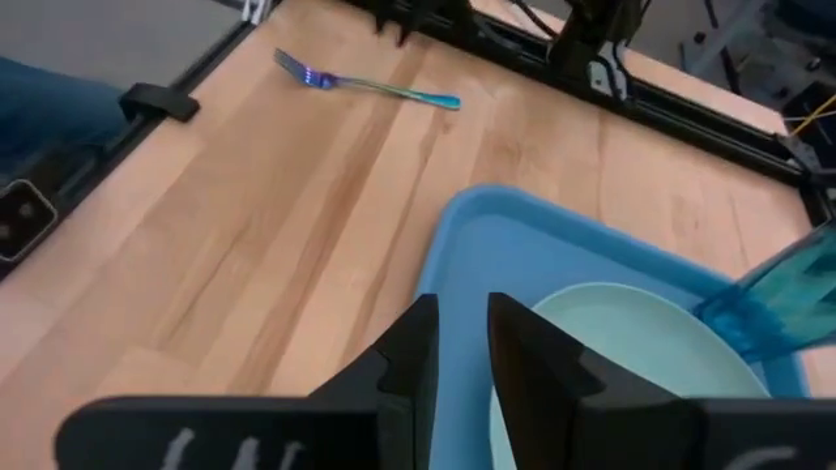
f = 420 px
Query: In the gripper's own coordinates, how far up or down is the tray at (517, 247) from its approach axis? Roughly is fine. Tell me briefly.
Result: The gripper should go 9 cm down.
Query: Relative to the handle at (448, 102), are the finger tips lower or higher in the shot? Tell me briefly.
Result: The finger tips are lower in the shot.
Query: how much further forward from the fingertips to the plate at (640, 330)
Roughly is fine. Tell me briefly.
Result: Around 21 cm to go.
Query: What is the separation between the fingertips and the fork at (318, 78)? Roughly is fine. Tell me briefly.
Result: About 39 cm.
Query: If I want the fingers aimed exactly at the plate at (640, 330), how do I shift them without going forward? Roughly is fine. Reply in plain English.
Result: 18 cm to the right and 15 cm down, then it's aligned.
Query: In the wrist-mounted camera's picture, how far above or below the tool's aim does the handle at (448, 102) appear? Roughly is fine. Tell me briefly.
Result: Roughly 3 cm up.
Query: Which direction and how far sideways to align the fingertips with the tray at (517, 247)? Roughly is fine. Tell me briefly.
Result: 8 cm to the right, roughly.
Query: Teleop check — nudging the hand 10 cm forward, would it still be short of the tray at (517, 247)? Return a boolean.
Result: True
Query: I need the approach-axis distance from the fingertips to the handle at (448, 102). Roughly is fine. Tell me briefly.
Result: 40 cm from the fingertips.
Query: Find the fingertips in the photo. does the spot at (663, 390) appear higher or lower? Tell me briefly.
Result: In the photo, the spot at (663, 390) appears lower than the fingertips.
